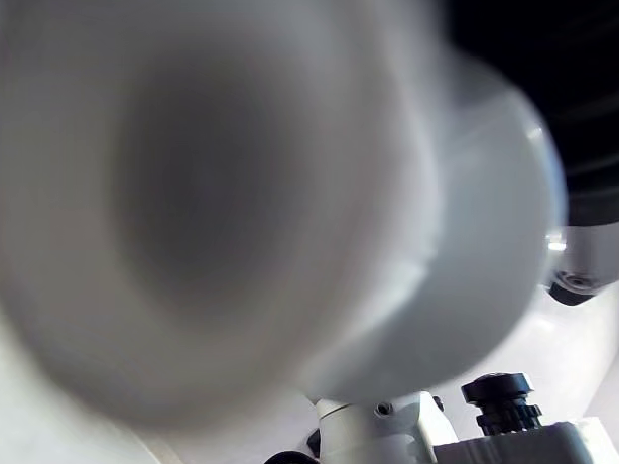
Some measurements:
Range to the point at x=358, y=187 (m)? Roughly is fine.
Approx. 0.17 m.

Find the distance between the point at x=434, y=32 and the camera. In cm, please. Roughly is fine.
Approx. 12 cm.

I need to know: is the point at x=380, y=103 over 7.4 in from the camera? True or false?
False.

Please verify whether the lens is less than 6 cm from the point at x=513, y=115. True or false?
False.

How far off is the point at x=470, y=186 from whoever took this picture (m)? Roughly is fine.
Approx. 0.13 m.

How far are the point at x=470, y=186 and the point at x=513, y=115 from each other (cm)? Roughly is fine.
Approx. 3 cm.

